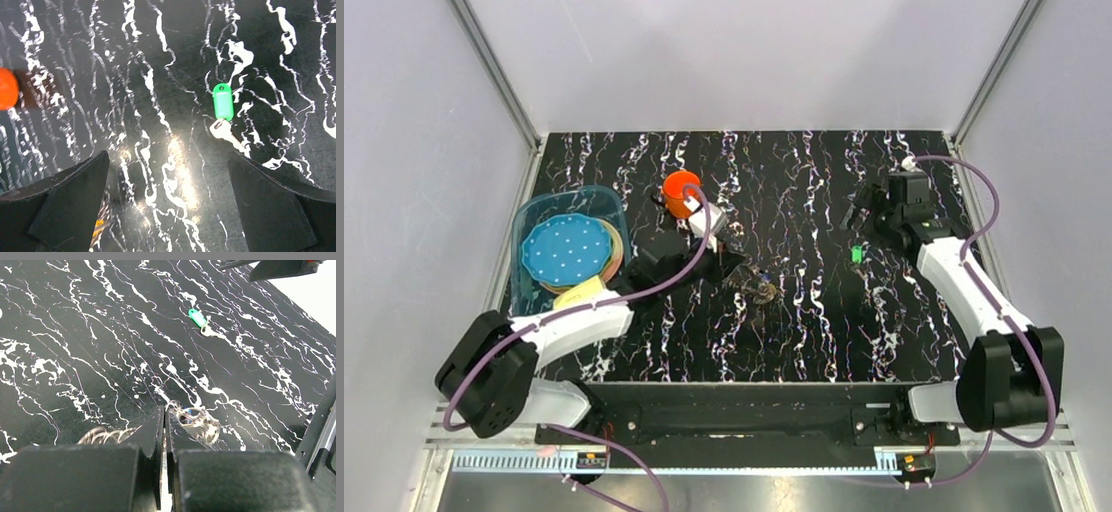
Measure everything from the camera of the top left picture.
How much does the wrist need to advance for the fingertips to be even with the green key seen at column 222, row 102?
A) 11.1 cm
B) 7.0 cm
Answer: A
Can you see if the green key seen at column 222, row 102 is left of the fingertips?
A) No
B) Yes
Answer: A
